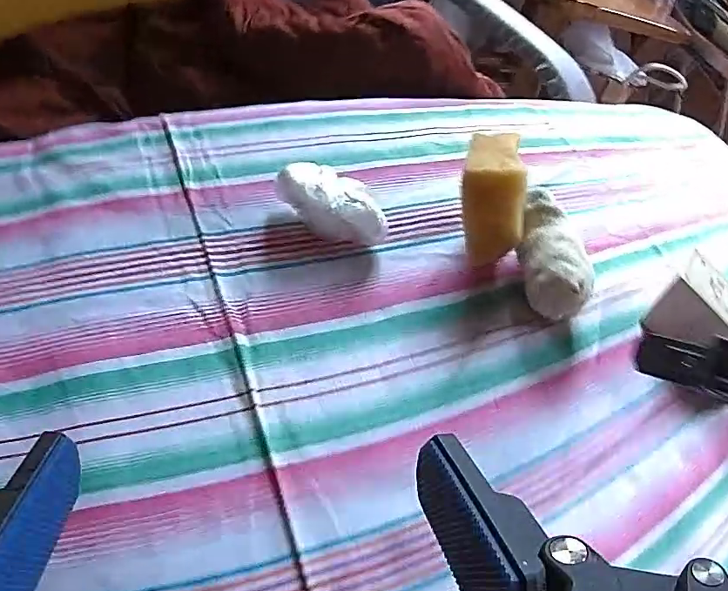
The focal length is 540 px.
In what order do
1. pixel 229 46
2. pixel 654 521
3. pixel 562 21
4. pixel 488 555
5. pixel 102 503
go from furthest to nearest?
1. pixel 562 21
2. pixel 229 46
3. pixel 654 521
4. pixel 102 503
5. pixel 488 555

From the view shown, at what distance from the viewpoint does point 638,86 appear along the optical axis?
101.2 cm

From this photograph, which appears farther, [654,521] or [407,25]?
[407,25]

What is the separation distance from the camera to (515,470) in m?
0.252

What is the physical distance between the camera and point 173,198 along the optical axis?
0.305 meters

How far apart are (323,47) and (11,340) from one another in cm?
40.4

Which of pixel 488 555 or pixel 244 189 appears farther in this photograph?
pixel 244 189

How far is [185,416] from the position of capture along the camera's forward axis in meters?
0.224

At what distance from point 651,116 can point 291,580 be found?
0.663 metres

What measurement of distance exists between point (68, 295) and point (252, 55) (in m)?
0.397

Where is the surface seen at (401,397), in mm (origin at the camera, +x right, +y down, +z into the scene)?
(20, 50, 262)

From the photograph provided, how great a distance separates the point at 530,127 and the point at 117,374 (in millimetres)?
413

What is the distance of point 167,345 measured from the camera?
244 mm

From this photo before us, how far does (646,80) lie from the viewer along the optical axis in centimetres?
99.8

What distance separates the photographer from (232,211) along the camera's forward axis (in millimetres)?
311

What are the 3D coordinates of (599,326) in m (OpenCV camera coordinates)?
(0.159, 0.020, 0.333)

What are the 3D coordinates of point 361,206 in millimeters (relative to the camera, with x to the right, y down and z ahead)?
(-1, -49, 295)

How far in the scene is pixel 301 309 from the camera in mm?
280

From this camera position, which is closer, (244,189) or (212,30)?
(244,189)

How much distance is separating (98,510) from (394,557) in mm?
126

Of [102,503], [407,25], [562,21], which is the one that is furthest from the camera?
[562,21]

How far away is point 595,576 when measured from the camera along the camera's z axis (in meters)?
0.073

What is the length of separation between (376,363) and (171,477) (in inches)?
4.56
